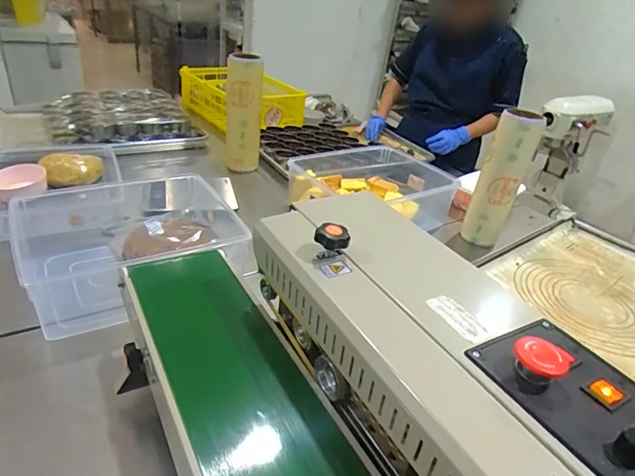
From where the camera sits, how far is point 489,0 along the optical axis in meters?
1.50

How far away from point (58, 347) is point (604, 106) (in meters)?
2.73

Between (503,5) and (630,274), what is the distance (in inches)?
38.10

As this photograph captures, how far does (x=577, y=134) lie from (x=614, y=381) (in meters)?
2.35

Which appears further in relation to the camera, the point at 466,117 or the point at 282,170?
the point at 466,117

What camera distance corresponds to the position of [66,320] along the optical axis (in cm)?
69.0

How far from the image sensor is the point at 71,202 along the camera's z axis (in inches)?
33.55

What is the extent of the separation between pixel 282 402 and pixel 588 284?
80.4 centimetres

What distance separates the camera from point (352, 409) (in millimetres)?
452

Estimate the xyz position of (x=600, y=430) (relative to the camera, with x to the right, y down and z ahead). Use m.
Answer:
(0.206, 0.141, 0.331)

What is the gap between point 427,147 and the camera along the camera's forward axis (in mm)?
1588

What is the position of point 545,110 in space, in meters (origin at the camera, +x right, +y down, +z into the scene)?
(1.181, -0.664, 2.347)

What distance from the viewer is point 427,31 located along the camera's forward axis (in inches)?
66.36

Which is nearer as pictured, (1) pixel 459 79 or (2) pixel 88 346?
(2) pixel 88 346

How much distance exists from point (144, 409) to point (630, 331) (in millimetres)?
881

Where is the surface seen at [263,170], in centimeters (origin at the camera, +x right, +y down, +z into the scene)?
(-16.7, -20.4, 132.3)

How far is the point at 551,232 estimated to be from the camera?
116.2cm

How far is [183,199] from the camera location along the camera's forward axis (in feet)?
3.19

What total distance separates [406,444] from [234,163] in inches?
40.61

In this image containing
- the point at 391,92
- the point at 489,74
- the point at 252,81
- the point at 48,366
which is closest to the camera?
the point at 48,366

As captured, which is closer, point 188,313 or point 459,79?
point 188,313

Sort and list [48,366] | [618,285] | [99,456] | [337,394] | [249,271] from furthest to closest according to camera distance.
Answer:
[618,285] → [249,271] → [48,366] → [99,456] → [337,394]

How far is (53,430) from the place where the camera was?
1.783 ft
